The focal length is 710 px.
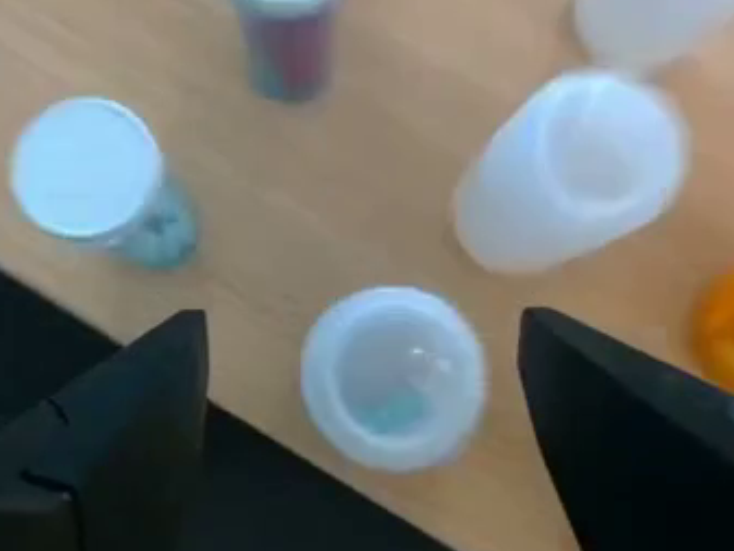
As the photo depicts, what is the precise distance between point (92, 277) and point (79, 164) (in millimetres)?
66

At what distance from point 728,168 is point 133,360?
6.78 inches

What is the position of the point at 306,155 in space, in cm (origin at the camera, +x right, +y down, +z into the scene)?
(-1.7, -3.2, 18.9)

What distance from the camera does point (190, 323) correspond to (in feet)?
0.33

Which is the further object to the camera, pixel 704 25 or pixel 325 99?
pixel 325 99

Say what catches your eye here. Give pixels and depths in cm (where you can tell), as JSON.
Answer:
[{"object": "clear bottle", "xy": [388, 373]}, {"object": "shelf", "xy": [340, 166], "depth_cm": 18.9}]

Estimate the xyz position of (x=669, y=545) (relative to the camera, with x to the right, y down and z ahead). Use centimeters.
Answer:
(3.0, 2.7, 7.5)

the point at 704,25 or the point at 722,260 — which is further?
the point at 722,260

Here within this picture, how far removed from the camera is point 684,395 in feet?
0.26

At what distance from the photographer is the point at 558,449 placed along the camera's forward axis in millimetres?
97

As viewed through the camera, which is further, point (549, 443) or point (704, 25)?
point (704, 25)

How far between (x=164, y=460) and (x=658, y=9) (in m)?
0.15

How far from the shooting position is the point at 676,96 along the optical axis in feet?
0.65

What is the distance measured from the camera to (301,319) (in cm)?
18.4

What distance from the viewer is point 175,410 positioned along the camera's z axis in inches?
3.38

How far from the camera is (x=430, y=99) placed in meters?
0.19

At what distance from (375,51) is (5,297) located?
140mm

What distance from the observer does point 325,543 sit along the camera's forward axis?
22.2 cm
